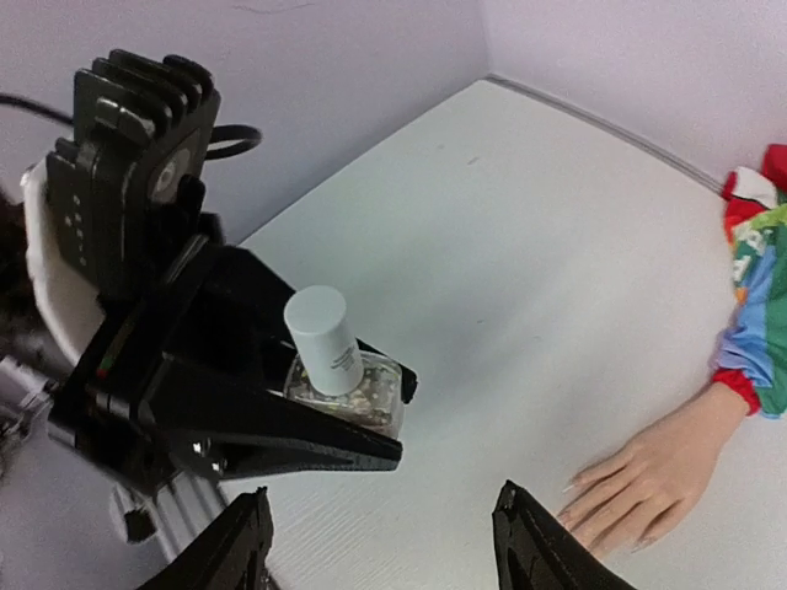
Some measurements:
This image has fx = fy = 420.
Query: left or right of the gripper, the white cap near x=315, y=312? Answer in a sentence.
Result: Measured against the claw, the white cap near x=315, y=312 lies left.
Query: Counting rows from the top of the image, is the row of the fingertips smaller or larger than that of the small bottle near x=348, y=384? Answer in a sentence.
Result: The row number is larger for the fingertips.
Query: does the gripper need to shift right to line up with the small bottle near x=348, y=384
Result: no
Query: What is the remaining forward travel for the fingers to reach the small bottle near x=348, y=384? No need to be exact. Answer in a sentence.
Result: Counting only the direction the gripper points, the small bottle near x=348, y=384 is ahead of the jaw tips by 0.03 meters.
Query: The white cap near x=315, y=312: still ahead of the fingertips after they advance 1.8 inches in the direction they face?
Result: no
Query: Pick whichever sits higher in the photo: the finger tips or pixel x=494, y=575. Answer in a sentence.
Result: The finger tips are higher in the photo.
